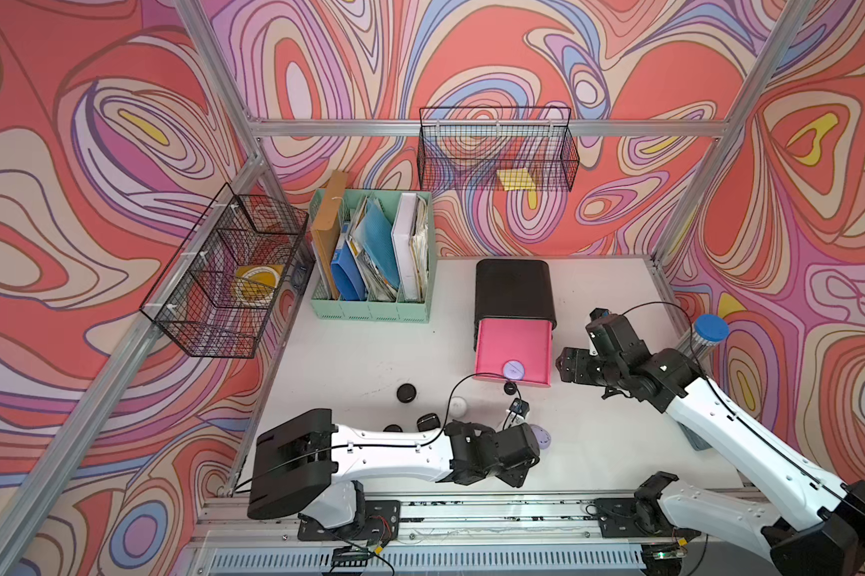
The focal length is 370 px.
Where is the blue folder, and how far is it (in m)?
(349, 280), 0.951 m
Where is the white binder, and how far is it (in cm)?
(408, 283), 104.7 cm
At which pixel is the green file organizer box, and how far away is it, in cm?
(385, 272), 99.9 cm
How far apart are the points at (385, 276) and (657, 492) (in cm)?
77.4
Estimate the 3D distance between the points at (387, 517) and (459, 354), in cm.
41.2
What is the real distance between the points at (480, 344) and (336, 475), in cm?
48.0
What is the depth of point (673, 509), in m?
0.62
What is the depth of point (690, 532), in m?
0.73
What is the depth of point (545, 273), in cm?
96.7
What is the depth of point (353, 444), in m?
0.46
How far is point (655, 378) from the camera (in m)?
0.51
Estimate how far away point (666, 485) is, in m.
0.66
